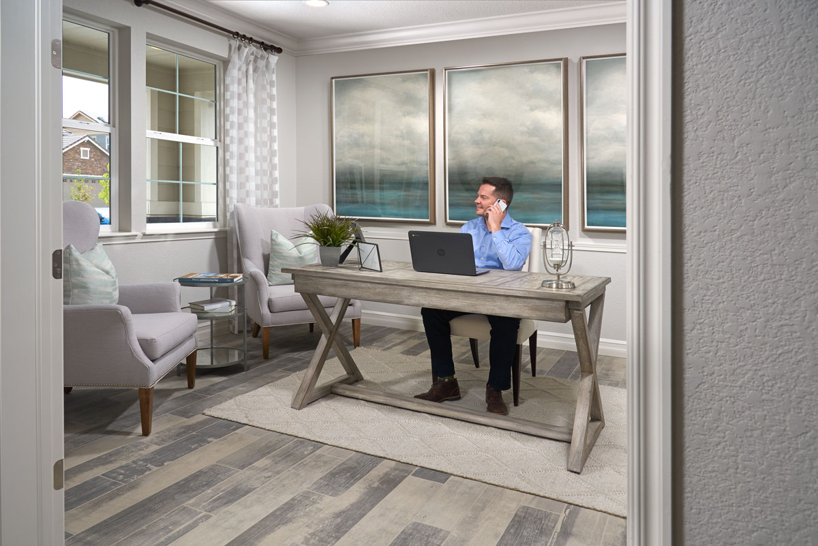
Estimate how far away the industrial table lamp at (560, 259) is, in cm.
237.3
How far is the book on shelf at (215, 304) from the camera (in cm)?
360.4
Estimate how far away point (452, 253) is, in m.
2.715
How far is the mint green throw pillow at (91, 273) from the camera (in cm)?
280.1
